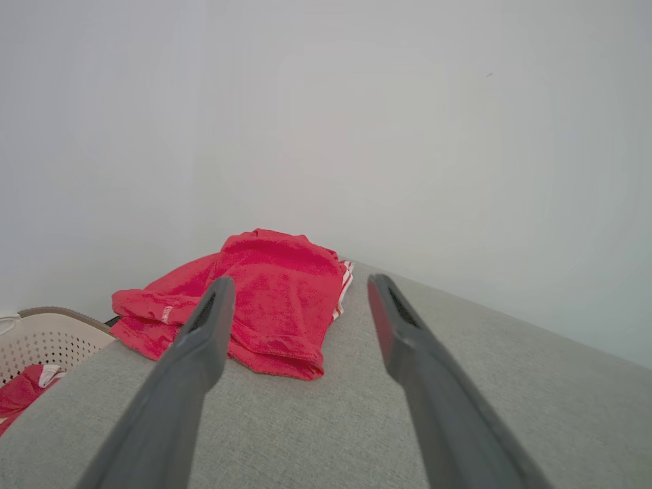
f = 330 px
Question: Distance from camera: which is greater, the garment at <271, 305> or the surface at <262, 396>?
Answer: The garment at <271, 305>.

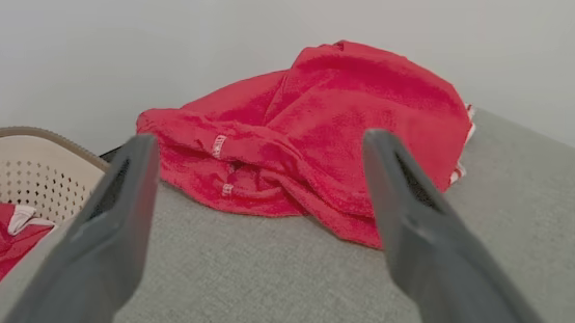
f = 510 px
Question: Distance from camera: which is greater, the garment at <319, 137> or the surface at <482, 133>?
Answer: The surface at <482, 133>.

